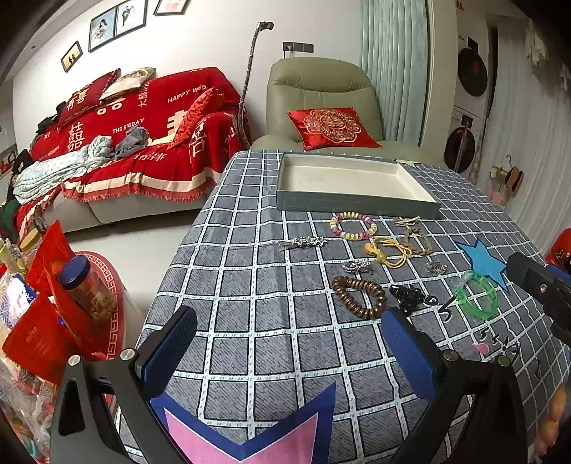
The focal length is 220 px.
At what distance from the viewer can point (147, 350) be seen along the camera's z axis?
2.57 inches

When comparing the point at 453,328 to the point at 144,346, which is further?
the point at 453,328

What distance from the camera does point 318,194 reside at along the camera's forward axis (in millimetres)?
318

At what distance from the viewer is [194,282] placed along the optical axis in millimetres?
229

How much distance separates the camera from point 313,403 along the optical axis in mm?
135

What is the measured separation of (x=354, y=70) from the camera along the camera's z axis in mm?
1127

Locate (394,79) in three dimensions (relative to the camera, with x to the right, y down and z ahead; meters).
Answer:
(0.713, -1.107, 1.038)

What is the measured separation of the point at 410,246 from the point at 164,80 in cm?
181.9

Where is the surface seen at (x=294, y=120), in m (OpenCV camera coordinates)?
(0.039, -0.694, 1.098)

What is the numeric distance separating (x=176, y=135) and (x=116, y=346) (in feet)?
3.558

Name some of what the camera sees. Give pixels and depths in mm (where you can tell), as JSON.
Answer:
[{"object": "braided brown bracelet", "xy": [417, 240]}, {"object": "yellow cord bracelet", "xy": [387, 251]}, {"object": "black clip", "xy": [406, 298], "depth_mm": 194}, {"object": "brown bead bracelet", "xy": [358, 297]}, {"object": "empty grey tray", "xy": [357, 205], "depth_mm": 327}, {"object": "grey checked cloth", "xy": [271, 285], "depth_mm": 230}]

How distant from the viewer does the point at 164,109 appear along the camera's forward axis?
118.6 cm

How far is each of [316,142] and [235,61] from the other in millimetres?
1138

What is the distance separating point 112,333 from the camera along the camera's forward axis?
34.0cm

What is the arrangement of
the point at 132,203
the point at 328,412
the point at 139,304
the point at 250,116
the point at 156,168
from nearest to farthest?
the point at 328,412
the point at 139,304
the point at 156,168
the point at 132,203
the point at 250,116

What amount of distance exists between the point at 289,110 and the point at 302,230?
116.1cm

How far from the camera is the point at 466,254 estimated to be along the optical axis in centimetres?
26.5

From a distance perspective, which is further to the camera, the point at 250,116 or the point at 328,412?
the point at 250,116
